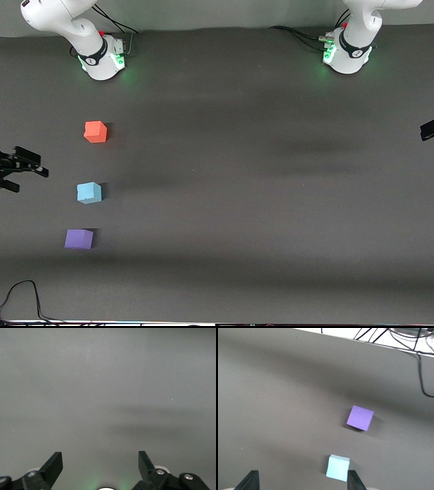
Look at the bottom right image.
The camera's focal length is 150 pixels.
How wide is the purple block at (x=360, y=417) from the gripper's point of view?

about 6.5 cm

